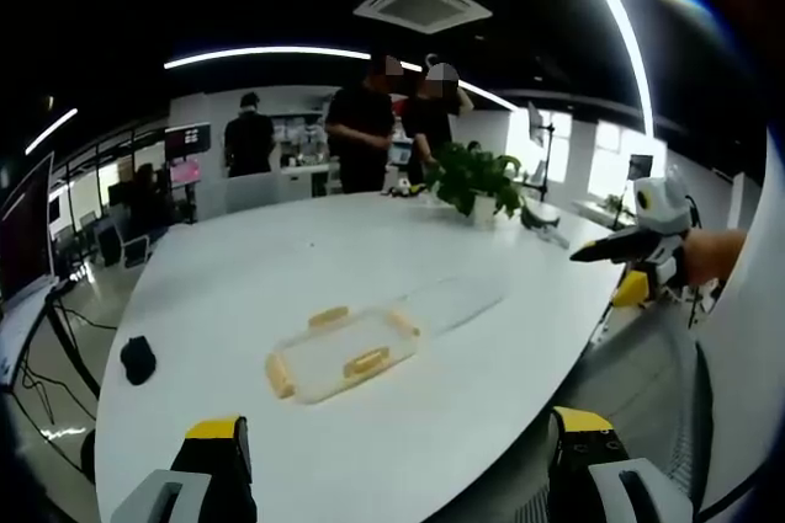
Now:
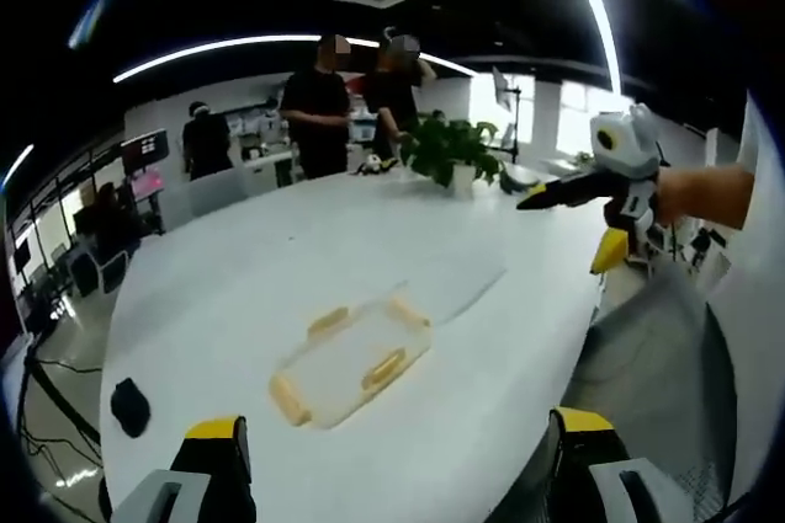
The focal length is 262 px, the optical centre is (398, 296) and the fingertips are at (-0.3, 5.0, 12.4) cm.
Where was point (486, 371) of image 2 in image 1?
[465, 381]
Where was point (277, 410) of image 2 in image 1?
[268, 382]
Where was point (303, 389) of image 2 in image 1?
[294, 368]
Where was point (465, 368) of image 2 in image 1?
[444, 375]
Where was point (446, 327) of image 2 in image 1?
[437, 339]
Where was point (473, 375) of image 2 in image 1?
[451, 383]
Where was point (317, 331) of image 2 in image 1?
[317, 324]
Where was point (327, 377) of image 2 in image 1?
[317, 362]
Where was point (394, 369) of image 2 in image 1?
[378, 364]
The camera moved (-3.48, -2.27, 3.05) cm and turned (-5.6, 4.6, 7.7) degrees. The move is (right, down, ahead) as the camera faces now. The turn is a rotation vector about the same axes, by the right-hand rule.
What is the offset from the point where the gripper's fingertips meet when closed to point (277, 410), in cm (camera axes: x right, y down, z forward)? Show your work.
Match in image 1: (268, 382)
Lens distortion: large, but it has little effect on this depth
With the camera's turn undone = (268, 382) rotated by (5.6, -4.6, -7.7) degrees = (257, 375)
Shift in y = 375 - 410 = -35 px
Pixels from centre = 375 - 296 = 79 px
Depth = (focal length * move down - pixels from centre * move ahead) / shift = (262 * (-2.27) - 79 * 3.05) / (-35) = (-594.74 - 240.95) / (-35) = -835.69 / (-35) = 23.9 cm
Right of the camera ~ -12.8 cm
Down from the camera ~ 12.1 cm
From the fingertips = (right, down, depth) - fingertips = (-12.8, 12.1, 23.9) - (-0.3, 5.0, 12.4) = (-12.5, 7.1, 11.5) cm
Would closing now pinch that exact spot? no
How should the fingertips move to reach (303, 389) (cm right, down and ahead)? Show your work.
Match in image 1: (294, 368)
Lens distortion: small
With the camera's turn undone = (294, 368) rotated by (5.6, -4.6, -7.7) degrees = (281, 358)
Shift in y = 358 - 389 = -31 px
Pixels from centre = 358 - 296 = 62 px
Depth = (focal length * move down - pixels from centre * move ahead) / shift = (262 * (-2.27) - 62 * 3.05) / (-31) = (-594.74 - 189.1) / (-31) = -783.84 / (-31) = 25.3 cm
Right of the camera ~ -10.0 cm
Down from the camera ~ 9.8 cm
From the fingertips = (right, down, depth) - fingertips = (-10.0, 9.8, 25.3) - (-0.3, 5.0, 12.4) = (-9.7, 4.8, 12.9) cm
Would closing now pinch that exact spot? no
